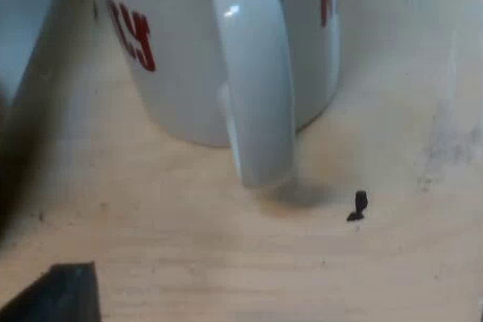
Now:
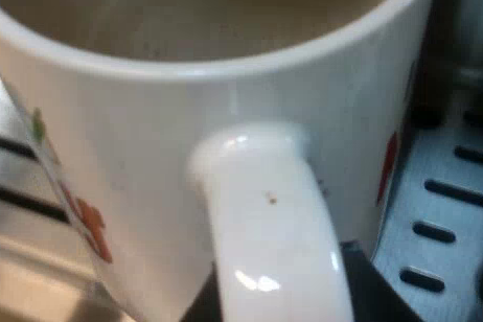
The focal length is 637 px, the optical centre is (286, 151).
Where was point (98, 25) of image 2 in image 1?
out of view
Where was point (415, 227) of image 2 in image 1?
out of view
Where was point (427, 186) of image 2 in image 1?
out of view
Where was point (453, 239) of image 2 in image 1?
out of view
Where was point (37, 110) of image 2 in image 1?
moved
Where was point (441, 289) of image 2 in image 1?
out of view
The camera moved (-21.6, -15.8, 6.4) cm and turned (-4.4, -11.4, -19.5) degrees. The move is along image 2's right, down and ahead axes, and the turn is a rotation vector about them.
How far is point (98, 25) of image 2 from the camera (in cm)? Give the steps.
Match in image 1: out of view, so can't triangulate
Depth by eye: about 14.9 cm
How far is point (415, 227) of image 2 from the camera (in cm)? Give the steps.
Match in image 1: out of view, so can't triangulate
Depth by eye: about 18.8 cm
